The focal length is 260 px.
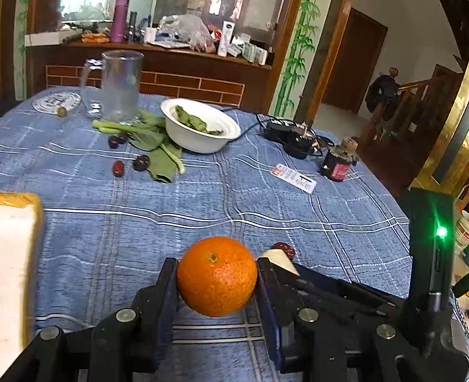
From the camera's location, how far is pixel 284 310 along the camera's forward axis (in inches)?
3.23

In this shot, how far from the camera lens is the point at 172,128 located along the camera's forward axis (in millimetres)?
426

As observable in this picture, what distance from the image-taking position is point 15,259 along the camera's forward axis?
0.197m

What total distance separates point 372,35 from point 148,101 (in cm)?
504.6

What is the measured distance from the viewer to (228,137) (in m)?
0.431

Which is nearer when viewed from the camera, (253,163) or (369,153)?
(253,163)

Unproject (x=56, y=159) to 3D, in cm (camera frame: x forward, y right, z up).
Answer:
(34.3, -28.2, 5.2)

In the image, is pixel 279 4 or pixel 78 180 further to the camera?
pixel 279 4

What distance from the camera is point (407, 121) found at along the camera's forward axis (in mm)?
2865

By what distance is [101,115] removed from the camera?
0.461m

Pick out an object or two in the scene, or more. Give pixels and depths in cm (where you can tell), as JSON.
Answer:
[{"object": "glass mug", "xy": [120, 85]}, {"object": "card", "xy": [294, 178], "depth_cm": 48.1}]

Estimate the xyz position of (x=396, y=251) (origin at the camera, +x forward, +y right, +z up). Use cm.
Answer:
(37.3, 27.6, -10.1)

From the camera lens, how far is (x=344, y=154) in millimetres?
512

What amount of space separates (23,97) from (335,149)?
163.3 centimetres

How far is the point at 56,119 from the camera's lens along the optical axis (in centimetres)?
44.4

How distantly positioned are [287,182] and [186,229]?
230mm

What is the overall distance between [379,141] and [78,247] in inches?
144.78

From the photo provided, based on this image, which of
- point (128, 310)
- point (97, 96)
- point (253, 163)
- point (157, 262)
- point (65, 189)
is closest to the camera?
point (128, 310)
